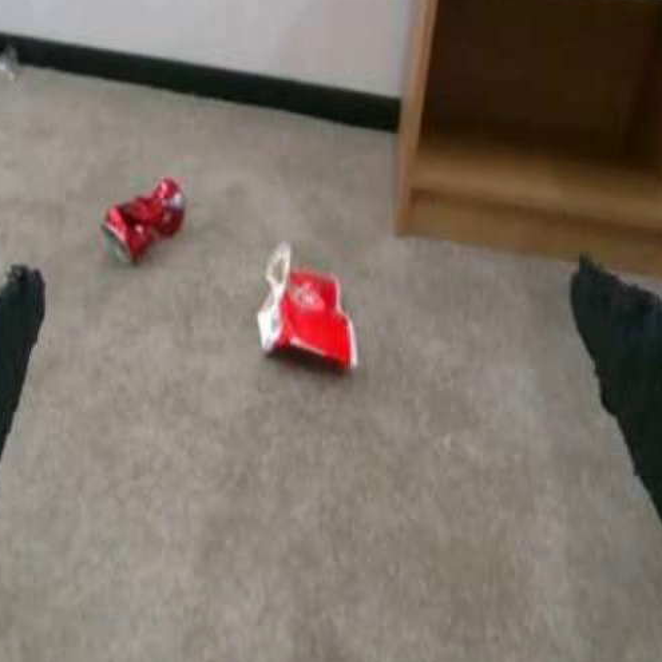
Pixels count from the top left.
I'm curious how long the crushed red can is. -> 11.6 cm
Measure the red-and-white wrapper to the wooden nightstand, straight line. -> 72.5 cm
